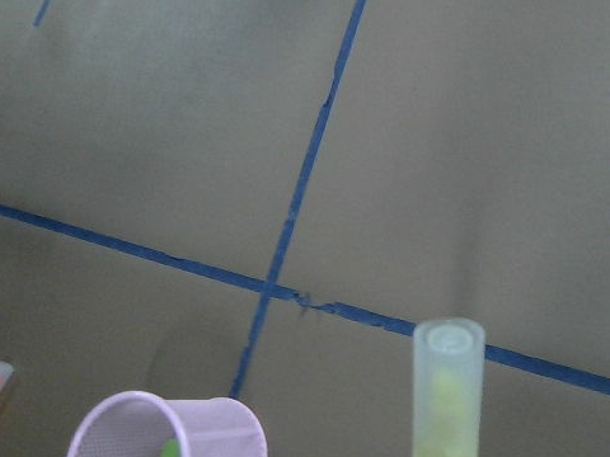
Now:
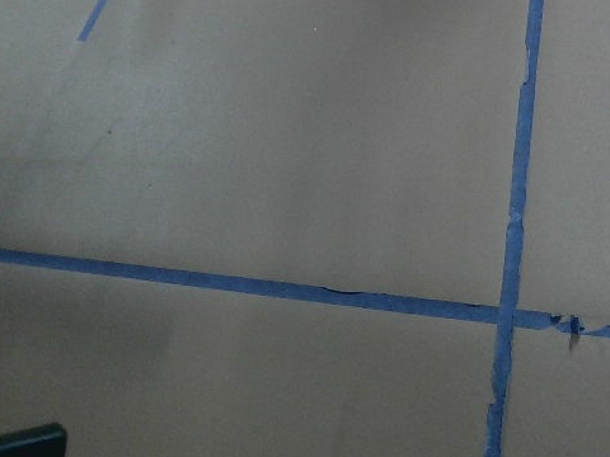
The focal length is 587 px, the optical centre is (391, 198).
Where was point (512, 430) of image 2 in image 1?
[252, 366]
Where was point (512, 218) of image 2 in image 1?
[289, 216]
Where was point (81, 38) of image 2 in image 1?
[36, 24]
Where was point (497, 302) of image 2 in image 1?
[264, 278]
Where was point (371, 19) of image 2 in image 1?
[234, 32]
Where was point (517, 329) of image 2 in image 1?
[272, 298]
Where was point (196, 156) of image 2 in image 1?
[99, 139]
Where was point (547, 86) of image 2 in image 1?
[339, 109]
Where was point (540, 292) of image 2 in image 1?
[292, 274]
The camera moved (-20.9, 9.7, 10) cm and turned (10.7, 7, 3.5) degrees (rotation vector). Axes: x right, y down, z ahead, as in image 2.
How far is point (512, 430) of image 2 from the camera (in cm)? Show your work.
Same point in image 1: (252, 366)
Lens distortion: small
With the camera's turn undone = (252, 366) rotated by (-10.7, -7, -3.5) degrees = (175, 514)
Parallax in x = 175 - 512 = -337 px
Pixels from centre = 175 - 391 = -216 px
Depth = (focal length * move right - pixels from centre * move ahead) / parallax = (587 * (-20.9) - (-216) * 10) / (-337) = (-12268.3 - (-2160)) / (-337) = -10108.3 / (-337) = 30.0 cm
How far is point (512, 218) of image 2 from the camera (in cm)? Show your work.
Same point in image 1: (289, 216)
Lens distortion: small
With the camera's turn undone = (289, 216) rotated by (-10.7, -7, -3.5) degrees = (214, 339)
Parallax in x = 214 - 512 = -298 px
Pixels from centre = 214 - 391 = -177 px
Depth = (focal length * move right - pixels from centre * move ahead) / parallax = (587 * (-20.9) - (-177) * 10) / (-298) = (-12268.3 - (-1770)) / (-298) = -10498.3 / (-298) = 35.2 cm
